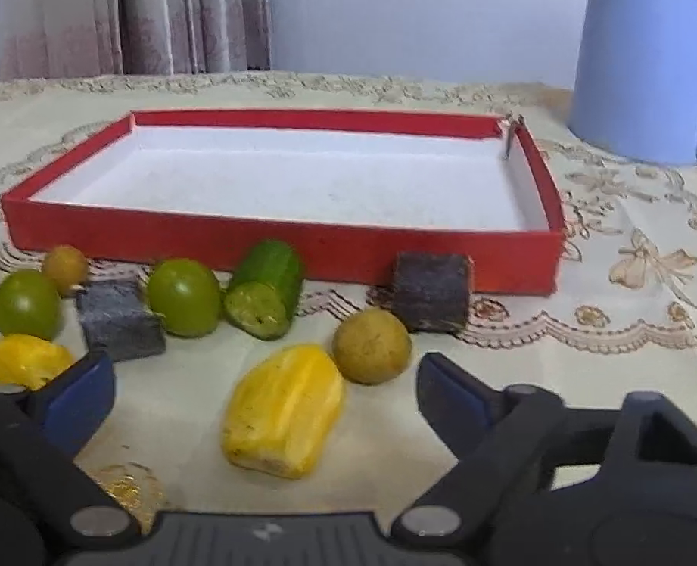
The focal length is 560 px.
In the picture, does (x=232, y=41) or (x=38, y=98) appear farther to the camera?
(x=232, y=41)

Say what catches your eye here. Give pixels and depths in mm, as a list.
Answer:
- blue kettle [661, 45]: 410 mm
- green round fruit [184, 294]: 231 mm
- red tray [333, 253]: 270 mm
- brown round fruit [370, 346]: 213 mm

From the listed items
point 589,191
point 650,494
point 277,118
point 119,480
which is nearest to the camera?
point 650,494

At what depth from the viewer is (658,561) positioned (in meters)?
0.05

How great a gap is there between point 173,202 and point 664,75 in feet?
1.39

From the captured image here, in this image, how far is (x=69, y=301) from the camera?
263 millimetres

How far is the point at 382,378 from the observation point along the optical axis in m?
0.22

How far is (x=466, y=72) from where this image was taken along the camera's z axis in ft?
4.00

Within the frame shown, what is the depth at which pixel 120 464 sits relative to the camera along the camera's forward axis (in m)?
0.18

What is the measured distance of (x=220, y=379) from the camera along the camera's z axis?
0.22 metres

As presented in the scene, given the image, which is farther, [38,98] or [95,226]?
[38,98]

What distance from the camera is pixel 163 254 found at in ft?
0.94

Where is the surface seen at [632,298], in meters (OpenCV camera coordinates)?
(0.151, 0.011, 0.272)

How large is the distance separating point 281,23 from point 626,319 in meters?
1.34

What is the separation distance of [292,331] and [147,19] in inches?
37.84

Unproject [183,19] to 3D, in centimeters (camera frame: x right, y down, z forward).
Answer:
(-33.1, -54.4, 103.9)

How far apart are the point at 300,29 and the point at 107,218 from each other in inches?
48.72

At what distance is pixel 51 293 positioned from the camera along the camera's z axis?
0.765 feet
